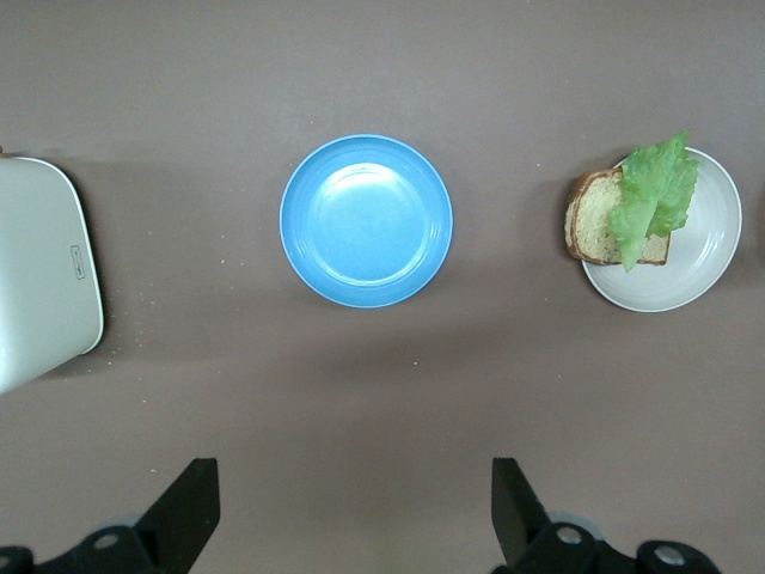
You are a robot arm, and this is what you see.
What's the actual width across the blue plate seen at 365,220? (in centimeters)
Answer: ~20.0 centimeters
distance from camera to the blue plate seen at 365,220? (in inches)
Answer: ~21.6 inches
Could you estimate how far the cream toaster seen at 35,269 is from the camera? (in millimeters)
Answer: ~446 millimeters
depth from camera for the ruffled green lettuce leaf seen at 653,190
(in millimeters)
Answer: ~494 millimeters
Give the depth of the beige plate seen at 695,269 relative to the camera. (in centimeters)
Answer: ~57.3 centimeters
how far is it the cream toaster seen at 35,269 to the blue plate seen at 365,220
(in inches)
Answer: ~13.3 inches
